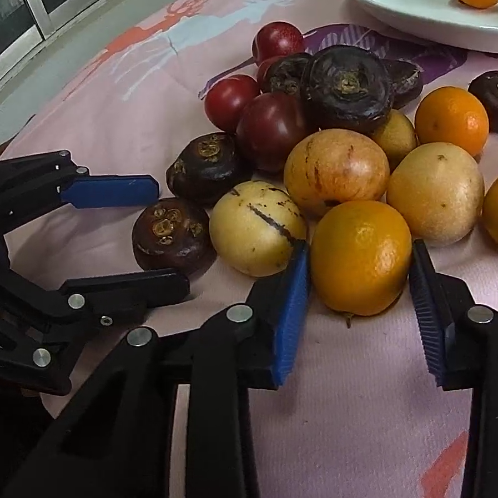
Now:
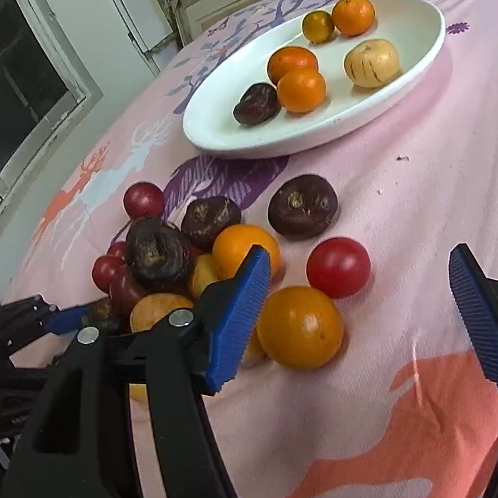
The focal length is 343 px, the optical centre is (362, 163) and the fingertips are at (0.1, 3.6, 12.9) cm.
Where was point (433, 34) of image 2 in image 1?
out of view
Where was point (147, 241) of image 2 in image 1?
[346, 67]
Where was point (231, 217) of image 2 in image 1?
[418, 85]
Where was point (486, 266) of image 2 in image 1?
out of view
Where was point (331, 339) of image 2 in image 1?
out of view
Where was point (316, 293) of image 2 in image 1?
out of view
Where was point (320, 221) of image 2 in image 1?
out of view
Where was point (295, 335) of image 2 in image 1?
out of view
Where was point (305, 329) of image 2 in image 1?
out of view
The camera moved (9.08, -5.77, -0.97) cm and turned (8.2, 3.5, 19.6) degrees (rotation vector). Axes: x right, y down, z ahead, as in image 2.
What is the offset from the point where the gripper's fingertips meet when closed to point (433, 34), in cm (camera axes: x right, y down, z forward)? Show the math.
Same point in image 1: out of view, so can't triangulate
Estimated depth ≈ 26.1 cm
Right of the camera ≈ 5.8 cm
Down from the camera ≈ -10.5 cm
From the fingertips = (right, down, depth) - fingertips = (5.8, -10.5, 26.1) - (0.1, 3.6, 12.9) = (5.7, -14.1, 13.2) cm
Would the fingertips close on that exact spot? no
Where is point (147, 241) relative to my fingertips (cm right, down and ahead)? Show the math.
Same point in image 1: (346, 67)
Lens distortion: too large to triangulate
Estimated depth ≈ 15.8 cm
Right of the camera ≈ -11.7 cm
Down from the camera ≈ 4.3 cm
From the fingertips = (right, down, depth) - fingertips = (-11.7, 4.3, 15.8) - (0.1, 3.6, 12.9) = (-11.8, 0.7, 2.9) cm
Would the fingertips close on that exact spot? no
